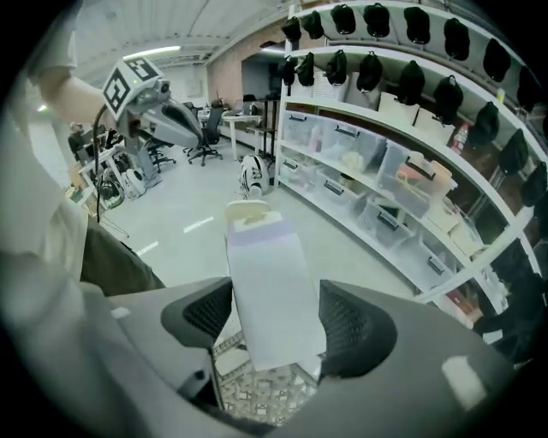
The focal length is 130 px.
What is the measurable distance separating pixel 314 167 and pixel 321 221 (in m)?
0.545

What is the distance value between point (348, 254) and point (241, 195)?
4.333 ft

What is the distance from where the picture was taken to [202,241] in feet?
3.463

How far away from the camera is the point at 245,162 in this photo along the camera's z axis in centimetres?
134.3

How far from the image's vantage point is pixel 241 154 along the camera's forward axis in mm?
2478

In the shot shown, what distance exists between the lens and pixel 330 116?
3.935ft

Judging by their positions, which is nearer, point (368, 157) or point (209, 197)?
point (368, 157)

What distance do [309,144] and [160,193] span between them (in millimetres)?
2038

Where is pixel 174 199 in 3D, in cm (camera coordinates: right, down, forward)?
(-133.7, -24.3, 140.4)

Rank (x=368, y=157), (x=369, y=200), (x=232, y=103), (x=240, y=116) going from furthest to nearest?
(x=232, y=103)
(x=240, y=116)
(x=369, y=200)
(x=368, y=157)

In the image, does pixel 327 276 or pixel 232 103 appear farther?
pixel 232 103

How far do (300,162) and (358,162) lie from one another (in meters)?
0.541

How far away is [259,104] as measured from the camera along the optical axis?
1865mm

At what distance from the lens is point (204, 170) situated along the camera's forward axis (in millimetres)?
1935

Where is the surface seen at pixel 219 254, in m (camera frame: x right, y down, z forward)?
(-0.477, 0.298, 0.992)

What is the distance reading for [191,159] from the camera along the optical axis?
2.094 m

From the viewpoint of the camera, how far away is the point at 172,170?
6.353 feet
